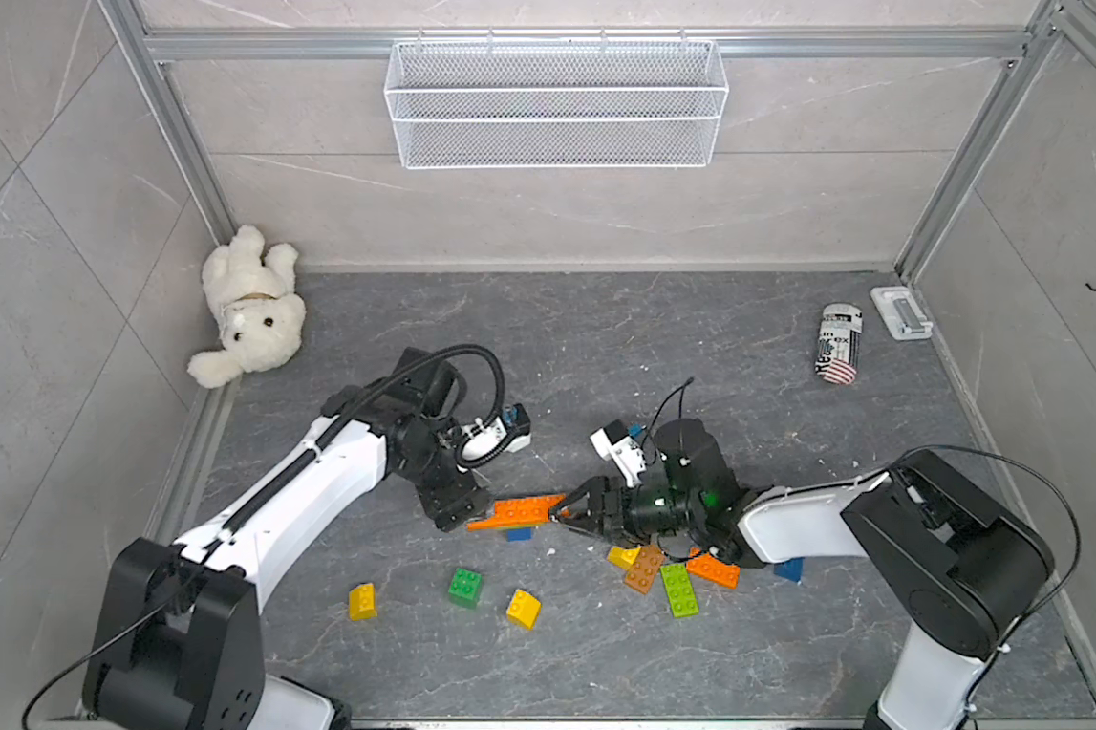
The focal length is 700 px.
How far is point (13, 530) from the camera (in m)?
0.75
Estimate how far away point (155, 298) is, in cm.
100.5
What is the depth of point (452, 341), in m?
1.13
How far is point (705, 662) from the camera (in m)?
0.82
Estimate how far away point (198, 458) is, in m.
1.03
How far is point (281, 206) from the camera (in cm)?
116.9
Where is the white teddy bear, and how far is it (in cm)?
(258, 310), 105.3 cm
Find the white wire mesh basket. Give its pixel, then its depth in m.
(659, 113), 0.955 m
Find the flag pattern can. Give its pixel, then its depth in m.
(839, 321), 1.111 m
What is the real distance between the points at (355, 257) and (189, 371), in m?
0.34
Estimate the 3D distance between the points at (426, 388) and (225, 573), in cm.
28.8
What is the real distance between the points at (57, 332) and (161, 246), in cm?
25.9
